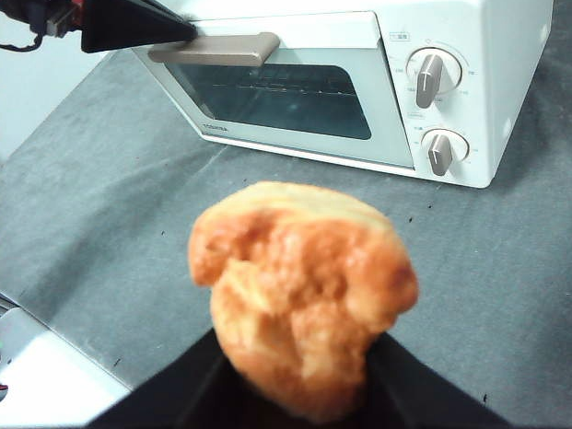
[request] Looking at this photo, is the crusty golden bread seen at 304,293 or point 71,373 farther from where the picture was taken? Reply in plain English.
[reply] point 71,373
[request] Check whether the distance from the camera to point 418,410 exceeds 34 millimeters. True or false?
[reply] true
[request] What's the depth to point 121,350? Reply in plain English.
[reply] Estimated at 445 millimeters.
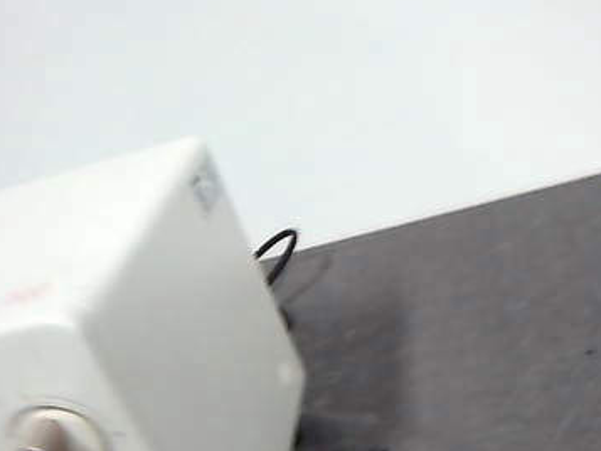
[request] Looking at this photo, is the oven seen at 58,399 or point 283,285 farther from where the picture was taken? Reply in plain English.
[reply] point 283,285
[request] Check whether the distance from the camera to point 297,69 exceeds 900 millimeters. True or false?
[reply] false
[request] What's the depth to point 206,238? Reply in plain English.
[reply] Estimated at 395 millimeters.
